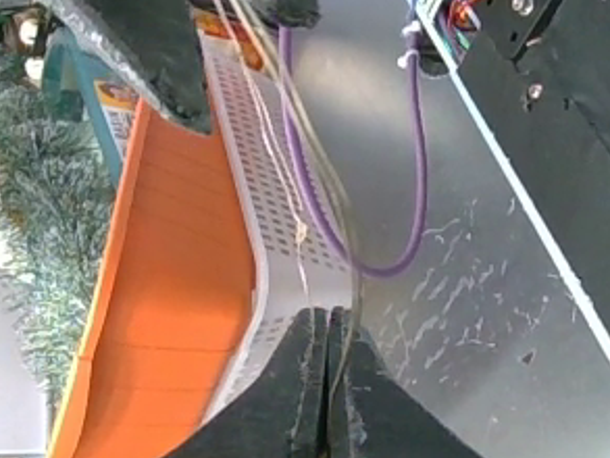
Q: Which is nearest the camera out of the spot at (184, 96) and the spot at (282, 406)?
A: spot at (282, 406)
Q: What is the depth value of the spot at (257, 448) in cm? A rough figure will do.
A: 8
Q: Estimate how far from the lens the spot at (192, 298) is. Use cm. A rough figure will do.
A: 54
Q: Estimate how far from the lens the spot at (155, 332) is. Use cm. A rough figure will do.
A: 53
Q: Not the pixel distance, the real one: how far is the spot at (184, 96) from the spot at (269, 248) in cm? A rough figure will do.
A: 41
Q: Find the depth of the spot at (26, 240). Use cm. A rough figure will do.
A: 69
